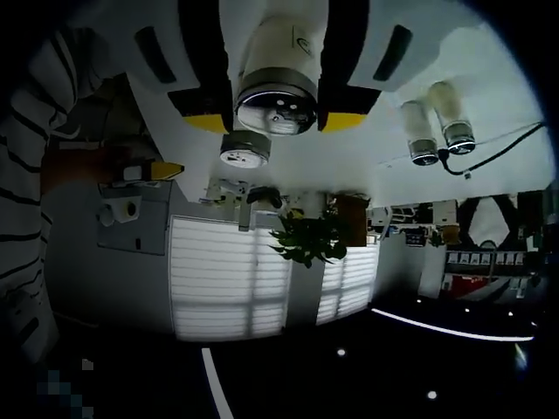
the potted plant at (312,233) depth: 843 mm.
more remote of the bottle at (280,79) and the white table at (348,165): The white table.
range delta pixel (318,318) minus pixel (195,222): 763 mm.
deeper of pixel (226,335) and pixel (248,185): Pixel (226,335).
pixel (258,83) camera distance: 91 mm.
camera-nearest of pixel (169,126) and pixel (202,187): Pixel (169,126).
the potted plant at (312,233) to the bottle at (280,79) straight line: 795 mm.
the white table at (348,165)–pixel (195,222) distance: 2068 mm.
